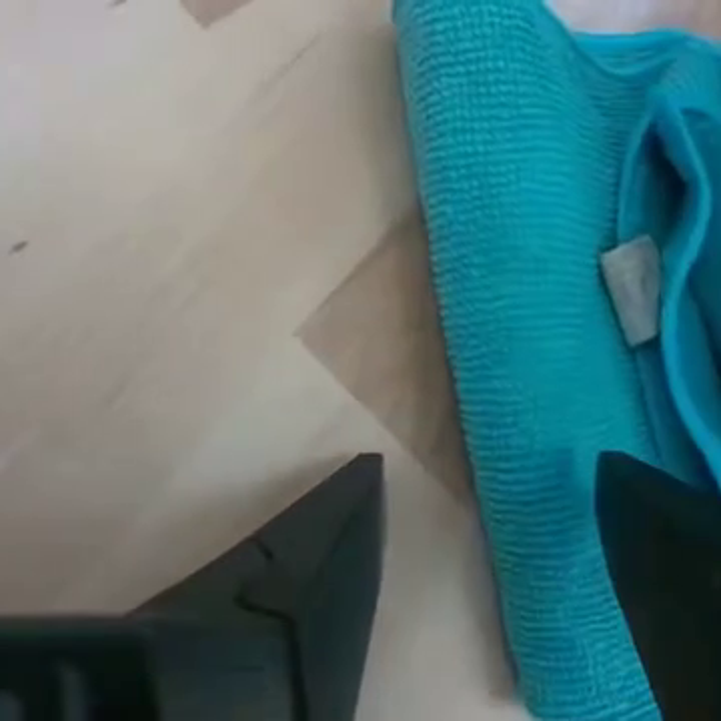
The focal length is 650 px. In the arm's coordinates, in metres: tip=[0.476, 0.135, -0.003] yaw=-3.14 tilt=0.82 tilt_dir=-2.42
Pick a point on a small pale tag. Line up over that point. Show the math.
Small pale tag: pixel (631, 261)
Going straight down, the gripper lands at: (477, 473)
Error right in the image ≈ 0.031 m
Error up in the image ≈ 0.041 m
Image right, in the arm's axes = (cos(yaw), sin(yaw)) = (cos(-3.14), sin(-3.14)) = (-1.000, -0.002)
Image up, in the arm's axes = (-sin(yaw), cos(yaw)) = (0.002, -1.000)
Move = error right × image right + error up × image up = 0.031 × (-1.000, -0.002) + 0.041 × (0.002, -1.000) = (-0.031, -0.041) m
Target = tip + move = (0.476, 0.135) + (-0.031, -0.041) = (0.445, 0.094) m
Distance to move = √((-0.031)² + (-0.041)²) = 0.051 m
Lined up to begin with (within 0.02 m)? 0.051 ≥ 0.02, so no
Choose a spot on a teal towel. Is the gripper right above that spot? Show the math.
Teal towel: pixel (577, 131)
Going straight down, the gripper lands at: (477, 473)
Error right in the image ≈ 0.018 m
Error up in the image ≈ 0.065 m
Image right, in the arm's axes = (cos(yaw), sin(yaw)) = (cos(-3.14), sin(-3.14)) = (-1.000, -0.002)
Image up, in the arm's axes = (-sin(yaw), cos(yaw)) = (0.002, -1.000)
Move = error right × image right + error up × image up = 0.018 × (-1.000, -0.002) + 0.065 × (0.002, -1.000) = (-0.018, -0.065) m
Target = tip + move = (0.476, 0.135) + (-0.018, -0.065) = (0.458, 0.070) m
Distance to move = √((-0.018)² + (-0.065)²) = 0.067 m
Lined up (within 0.02 m)? 0.067 ≥ 0.02, so no
